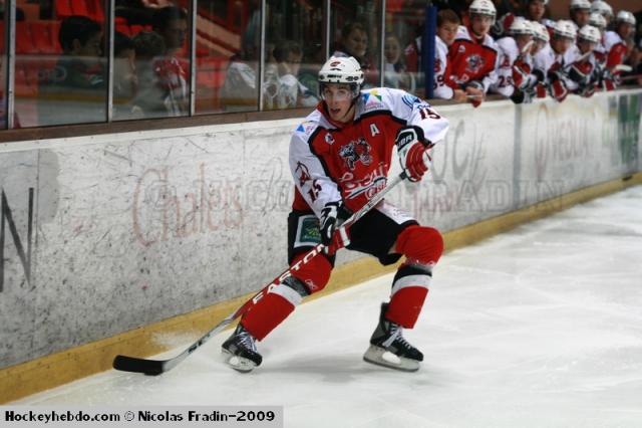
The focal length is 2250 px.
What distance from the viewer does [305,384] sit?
759 centimetres

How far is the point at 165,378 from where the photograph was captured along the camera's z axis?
7684 millimetres

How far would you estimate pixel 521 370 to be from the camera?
26.3ft

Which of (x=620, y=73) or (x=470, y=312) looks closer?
(x=470, y=312)

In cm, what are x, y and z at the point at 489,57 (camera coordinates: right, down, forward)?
(104, -97, 1397)

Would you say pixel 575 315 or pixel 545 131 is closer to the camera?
pixel 575 315

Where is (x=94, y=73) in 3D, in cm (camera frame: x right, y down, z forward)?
(-81, -50, 804)

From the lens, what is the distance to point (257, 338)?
7.95 metres

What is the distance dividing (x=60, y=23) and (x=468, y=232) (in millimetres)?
6348

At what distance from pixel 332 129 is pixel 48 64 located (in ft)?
3.42

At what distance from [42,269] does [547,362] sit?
2005mm

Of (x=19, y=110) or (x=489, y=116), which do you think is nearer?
(x=19, y=110)

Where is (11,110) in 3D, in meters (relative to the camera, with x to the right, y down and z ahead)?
(-0.99, -0.33, 7.24)

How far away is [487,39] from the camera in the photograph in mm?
14008

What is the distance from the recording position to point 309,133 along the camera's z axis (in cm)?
790

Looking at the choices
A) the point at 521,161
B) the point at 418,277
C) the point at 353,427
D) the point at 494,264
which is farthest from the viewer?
the point at 521,161

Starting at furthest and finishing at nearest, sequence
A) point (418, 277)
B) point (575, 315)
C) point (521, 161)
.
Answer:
point (521, 161), point (575, 315), point (418, 277)

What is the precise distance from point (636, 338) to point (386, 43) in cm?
376

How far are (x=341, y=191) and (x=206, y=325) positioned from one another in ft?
3.69

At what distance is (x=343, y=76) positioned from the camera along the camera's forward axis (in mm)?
7656

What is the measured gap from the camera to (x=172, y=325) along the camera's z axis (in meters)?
8.63

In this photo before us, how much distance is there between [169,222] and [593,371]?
67.3 inches

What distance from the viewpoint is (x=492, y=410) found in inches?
276
